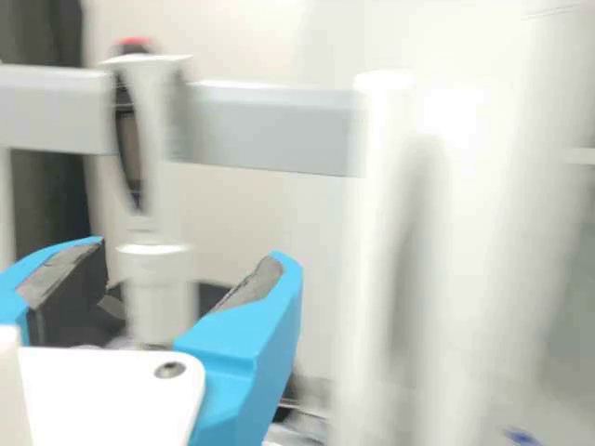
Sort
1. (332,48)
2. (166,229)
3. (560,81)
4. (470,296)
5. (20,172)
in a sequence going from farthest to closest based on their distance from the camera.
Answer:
1. (20,172)
2. (332,48)
3. (166,229)
4. (470,296)
5. (560,81)

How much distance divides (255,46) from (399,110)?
0.769m

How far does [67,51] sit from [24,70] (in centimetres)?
83.1

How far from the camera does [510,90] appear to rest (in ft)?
0.642

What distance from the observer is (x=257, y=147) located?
0.242m

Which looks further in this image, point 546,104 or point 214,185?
point 214,185

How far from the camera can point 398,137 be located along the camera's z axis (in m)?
0.235

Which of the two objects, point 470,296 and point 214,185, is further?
point 214,185

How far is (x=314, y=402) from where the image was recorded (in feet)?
1.183

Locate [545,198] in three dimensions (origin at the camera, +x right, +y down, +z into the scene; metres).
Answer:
(0.121, -0.012, 0.203)

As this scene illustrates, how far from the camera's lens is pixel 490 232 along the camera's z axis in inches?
8.40

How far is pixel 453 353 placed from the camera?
0.244 m

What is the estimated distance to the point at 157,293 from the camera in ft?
0.917

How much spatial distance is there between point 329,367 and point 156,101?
28.8cm

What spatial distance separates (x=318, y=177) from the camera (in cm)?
42.9

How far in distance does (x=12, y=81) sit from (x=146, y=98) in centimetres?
9.7

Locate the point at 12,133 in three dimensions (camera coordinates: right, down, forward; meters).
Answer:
(-0.186, -0.058, 0.264)

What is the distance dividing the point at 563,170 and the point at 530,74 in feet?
0.167

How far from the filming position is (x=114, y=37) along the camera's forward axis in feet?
3.177

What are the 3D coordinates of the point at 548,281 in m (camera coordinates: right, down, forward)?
(0.305, 0.072, 0.505)

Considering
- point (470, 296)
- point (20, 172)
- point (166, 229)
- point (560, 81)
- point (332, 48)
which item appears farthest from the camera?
point (20, 172)

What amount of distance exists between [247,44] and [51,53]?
44.4 centimetres

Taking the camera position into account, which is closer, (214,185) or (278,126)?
(278,126)
